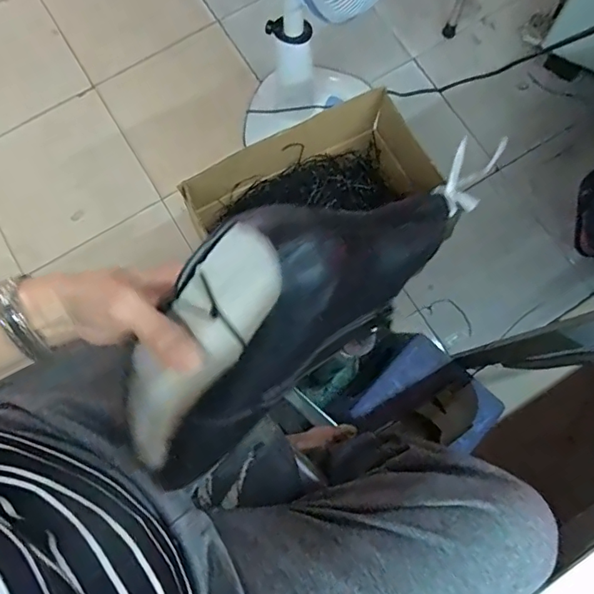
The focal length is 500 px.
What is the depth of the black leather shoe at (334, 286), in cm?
30.1
